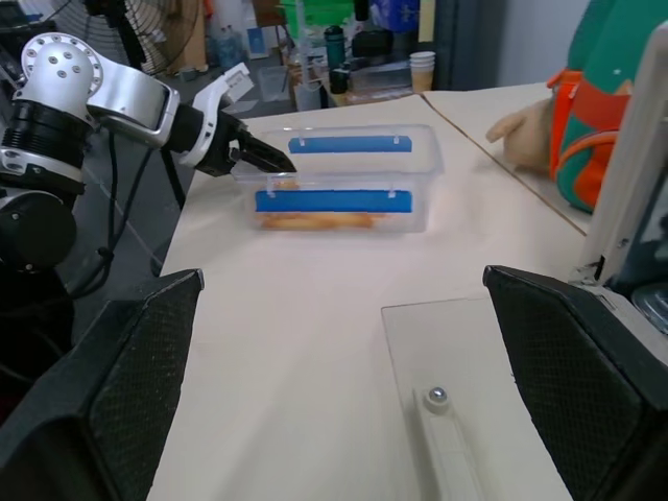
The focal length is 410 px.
The straight-line distance between the surface at (640,203) and the surface at (599,289) is 5.9 centimetres.
From the look of it, the surface at (599,289) is 26.2 centimetres from the camera.
Between the surface at (427,484) and the surface at (640,203), the nearer to the camera turns out to be the surface at (427,484).
Measured point to point, the surface at (598,468) and the surface at (70,177) are 38.9 centimetres apart.
The surface at (598,468) has a depth from the camera of 6.3 centimetres.
